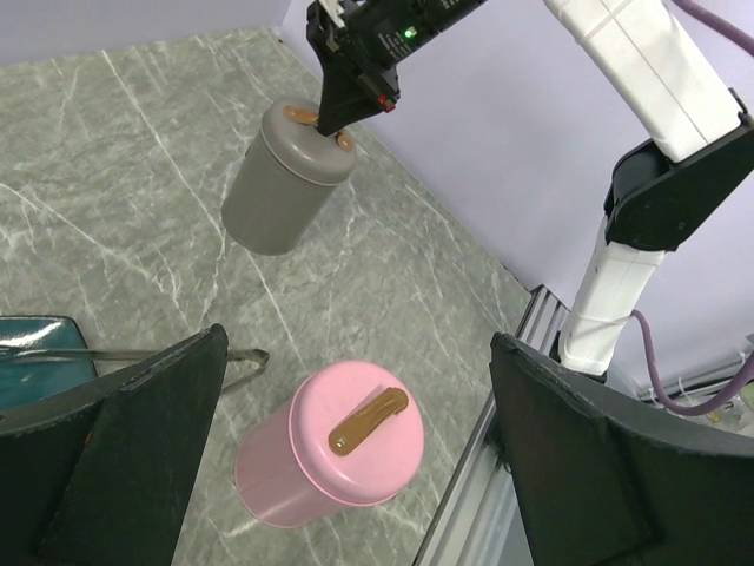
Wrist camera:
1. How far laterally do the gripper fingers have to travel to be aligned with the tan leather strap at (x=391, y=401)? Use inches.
0.7 inches to the right
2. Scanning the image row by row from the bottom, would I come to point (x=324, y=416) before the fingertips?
Yes
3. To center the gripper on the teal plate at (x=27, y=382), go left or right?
Left
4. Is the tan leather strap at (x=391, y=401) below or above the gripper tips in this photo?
Below
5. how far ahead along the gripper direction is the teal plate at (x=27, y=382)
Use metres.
Approx. 0.087 metres
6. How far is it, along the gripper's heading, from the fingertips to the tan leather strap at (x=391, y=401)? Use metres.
Approx. 0.075 metres
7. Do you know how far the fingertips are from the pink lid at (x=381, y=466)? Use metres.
Approx. 0.211 metres
